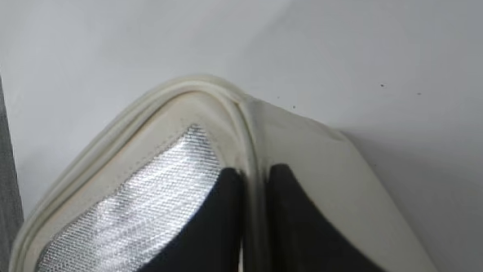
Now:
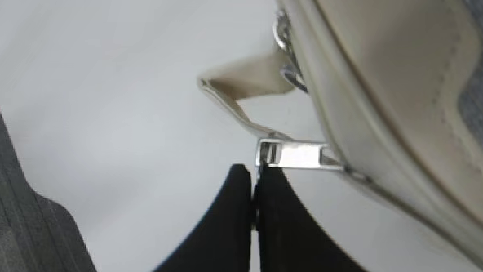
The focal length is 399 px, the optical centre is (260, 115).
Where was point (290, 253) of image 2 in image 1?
on the gripper
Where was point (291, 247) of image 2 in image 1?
on the gripper
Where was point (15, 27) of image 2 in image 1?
[26, 151]
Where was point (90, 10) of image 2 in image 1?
[70, 158]
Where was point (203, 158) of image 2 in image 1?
out of view
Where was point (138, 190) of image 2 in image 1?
out of view
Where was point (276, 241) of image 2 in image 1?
on the gripper
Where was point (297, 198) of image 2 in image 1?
on the gripper
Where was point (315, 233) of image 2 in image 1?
on the gripper
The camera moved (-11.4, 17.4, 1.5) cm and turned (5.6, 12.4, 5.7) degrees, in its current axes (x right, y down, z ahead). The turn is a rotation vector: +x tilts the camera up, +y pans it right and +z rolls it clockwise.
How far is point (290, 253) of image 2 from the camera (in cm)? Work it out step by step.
In image 1: it moves with the camera, so can't triangulate
Depth ≈ 7.5 cm
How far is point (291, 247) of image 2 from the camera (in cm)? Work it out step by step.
In image 1: it moves with the camera, so can't triangulate
Depth ≈ 7.7 cm
